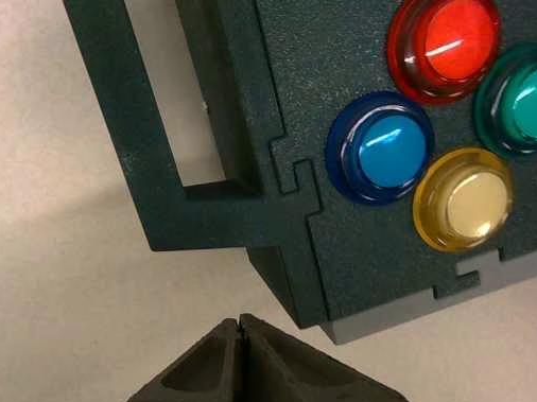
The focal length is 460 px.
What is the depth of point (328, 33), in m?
0.127
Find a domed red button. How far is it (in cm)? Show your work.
Location: (445, 31)
Opposite edges: (387, 51), (497, 51)
Size in the image = 497 − 387 = 110 px
True size ≈ 3.1 cm
Depth = focal length × true size / size in the image = 460 × 3.1 / 110 = 13.0 cm
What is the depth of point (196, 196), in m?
0.141
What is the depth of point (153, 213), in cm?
13.8
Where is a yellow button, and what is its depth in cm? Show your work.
Location: (463, 195)
Opposite edges: (463, 149), (463, 249)
Size in the image = 249 − 149 = 100 px
True size ≈ 3.2 cm
Depth = focal length × true size / size in the image = 460 × 3.2 / 100 = 14.7 cm
